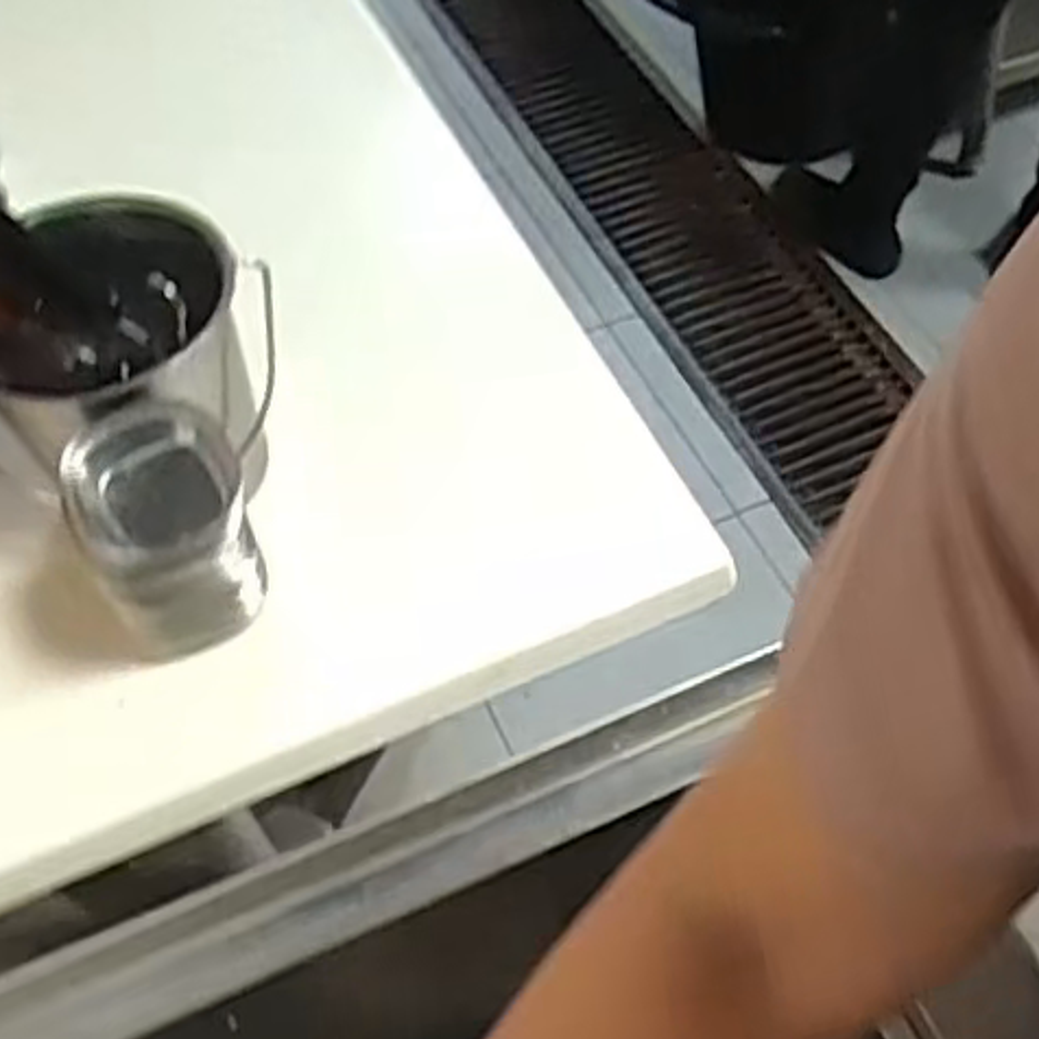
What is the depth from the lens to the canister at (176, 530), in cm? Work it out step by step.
Opposite edges: (112, 413), (227, 640)
Actual size parallel to the image plane: about 13.6 cm
Size in the image = sqrt((227 - 112)^2 + (640 - 413)^2) = 254 px
Focal length: about 1320 px
Distance from the camera = focal length * actual size / size in the image = 1320 * 13.6 / 254 = 70.7 cm
